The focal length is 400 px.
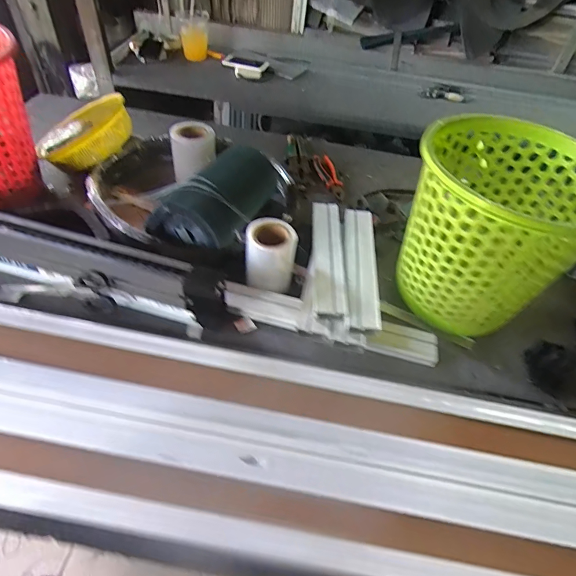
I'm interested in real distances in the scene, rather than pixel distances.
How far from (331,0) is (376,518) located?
1698 millimetres

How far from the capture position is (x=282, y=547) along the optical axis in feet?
1.308

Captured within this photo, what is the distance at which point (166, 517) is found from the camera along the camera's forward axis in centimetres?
40.3

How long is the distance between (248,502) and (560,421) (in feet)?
1.317

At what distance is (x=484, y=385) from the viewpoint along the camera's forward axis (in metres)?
0.563

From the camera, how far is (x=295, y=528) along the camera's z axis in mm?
408

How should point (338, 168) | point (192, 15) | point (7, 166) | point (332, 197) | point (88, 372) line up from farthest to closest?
point (192, 15) → point (338, 168) → point (332, 197) → point (7, 166) → point (88, 372)

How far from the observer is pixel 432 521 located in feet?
1.397

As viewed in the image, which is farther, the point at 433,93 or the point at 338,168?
the point at 433,93

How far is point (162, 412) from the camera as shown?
18.31 inches

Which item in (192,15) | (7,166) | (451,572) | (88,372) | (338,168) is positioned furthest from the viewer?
(192,15)

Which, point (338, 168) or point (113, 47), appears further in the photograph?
point (113, 47)

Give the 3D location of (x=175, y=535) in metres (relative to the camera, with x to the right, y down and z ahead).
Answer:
(-0.111, 0.244, 0.397)

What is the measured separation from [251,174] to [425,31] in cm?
136.5

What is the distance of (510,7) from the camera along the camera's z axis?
142.0 centimetres

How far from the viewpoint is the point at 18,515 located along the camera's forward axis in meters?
0.401

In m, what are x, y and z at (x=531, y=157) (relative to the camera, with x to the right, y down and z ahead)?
(0.354, -0.190, 0.587)

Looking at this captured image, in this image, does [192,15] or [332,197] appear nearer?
[332,197]

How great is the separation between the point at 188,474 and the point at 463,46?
1780 millimetres

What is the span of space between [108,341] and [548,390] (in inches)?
23.31

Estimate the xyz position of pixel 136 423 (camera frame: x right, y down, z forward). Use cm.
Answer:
(-17.0, 15.3, 45.2)

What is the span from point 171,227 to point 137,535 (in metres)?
0.396

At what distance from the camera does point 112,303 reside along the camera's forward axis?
1.855ft
